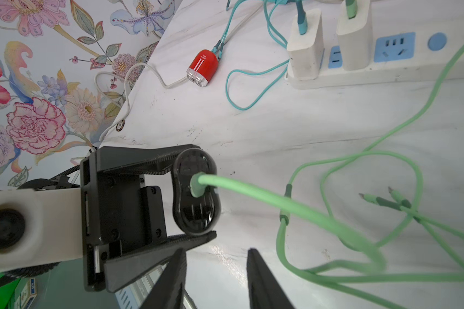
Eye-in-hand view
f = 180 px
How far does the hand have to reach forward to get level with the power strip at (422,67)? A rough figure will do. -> About 16 centimetres
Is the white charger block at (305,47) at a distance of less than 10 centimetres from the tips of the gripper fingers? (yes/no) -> No
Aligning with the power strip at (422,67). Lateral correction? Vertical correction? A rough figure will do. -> 22 centimetres to the right, 8 centimetres up
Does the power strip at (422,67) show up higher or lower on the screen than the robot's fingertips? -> Higher
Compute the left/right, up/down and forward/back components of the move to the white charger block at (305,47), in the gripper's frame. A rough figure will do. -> 10 centimetres to the right, 10 centimetres up, 18 centimetres forward
